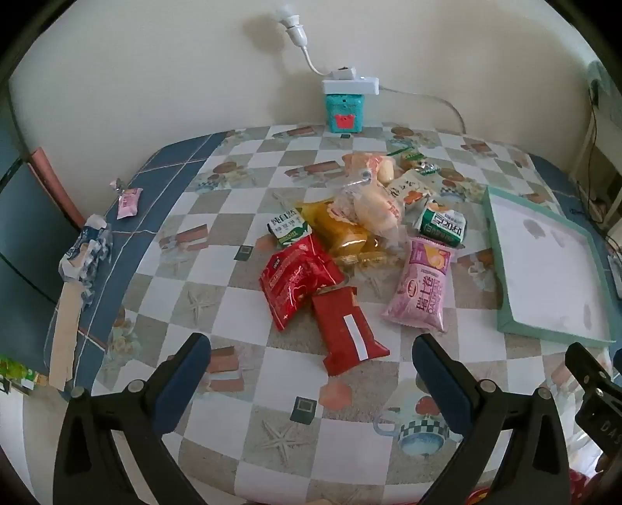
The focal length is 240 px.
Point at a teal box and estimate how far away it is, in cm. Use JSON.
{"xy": [344, 109], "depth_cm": 40.7}
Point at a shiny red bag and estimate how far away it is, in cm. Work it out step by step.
Location: (294, 272)
Opposite edges: (266, 300), (329, 255)
Size in the image = sqrt((329 - 266)^2 + (300 - 255)^2) = 77 px
True size ≈ 7.9 cm
Depth = focal length * true size / size in the image = 240 * 7.9 / 77 = 24.6 cm
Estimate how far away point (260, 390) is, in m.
0.20
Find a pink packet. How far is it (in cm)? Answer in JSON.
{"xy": [415, 305], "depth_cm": 20.5}
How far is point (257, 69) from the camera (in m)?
0.40
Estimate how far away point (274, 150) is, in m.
0.44
